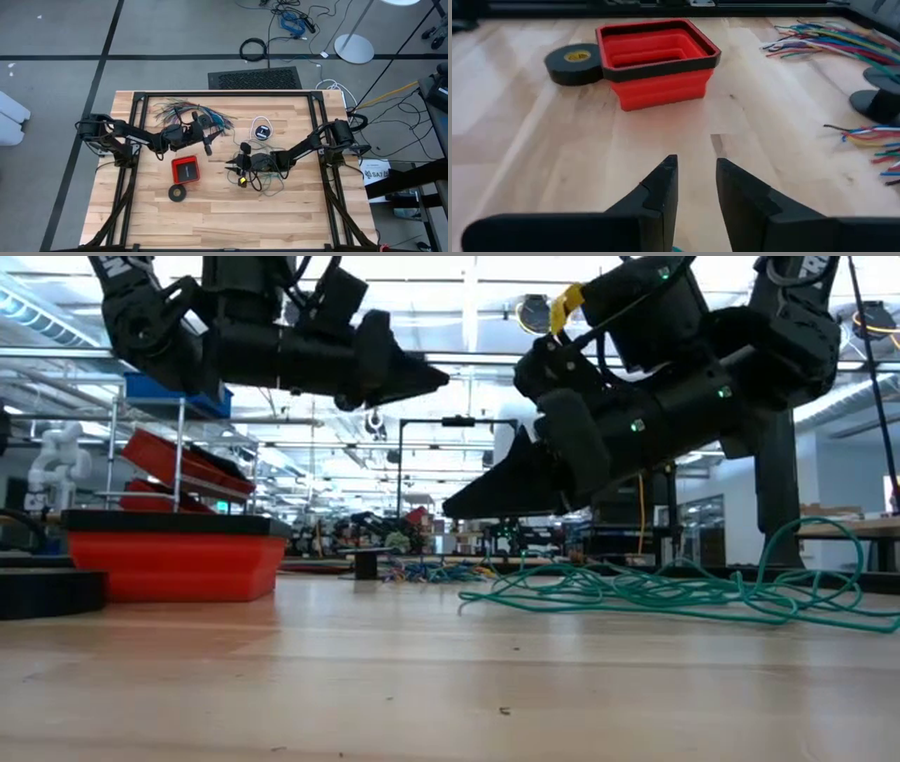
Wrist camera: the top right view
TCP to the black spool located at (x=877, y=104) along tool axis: 12 centimeters.
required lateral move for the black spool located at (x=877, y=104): Right.
